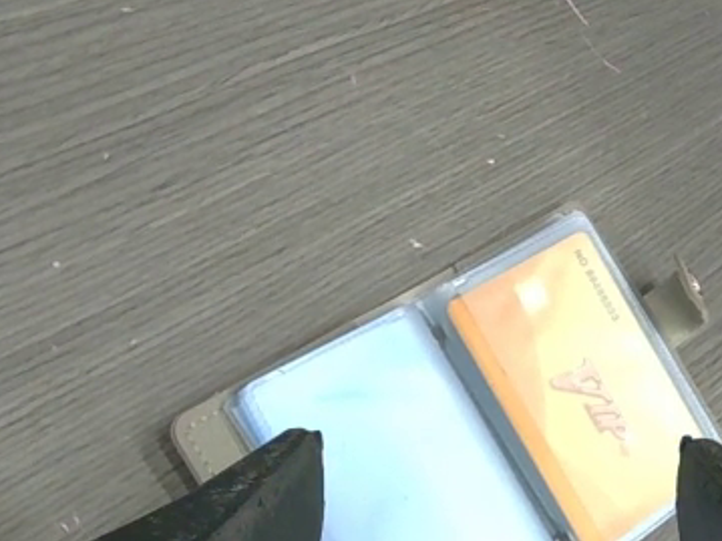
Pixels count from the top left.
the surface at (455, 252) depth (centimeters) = 27
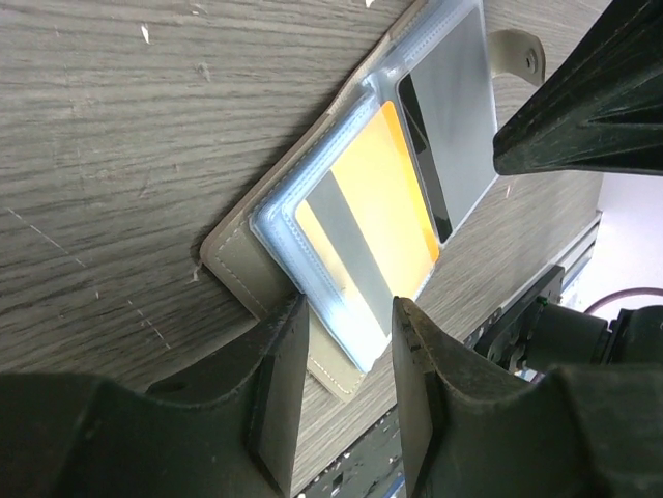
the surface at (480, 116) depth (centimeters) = 20
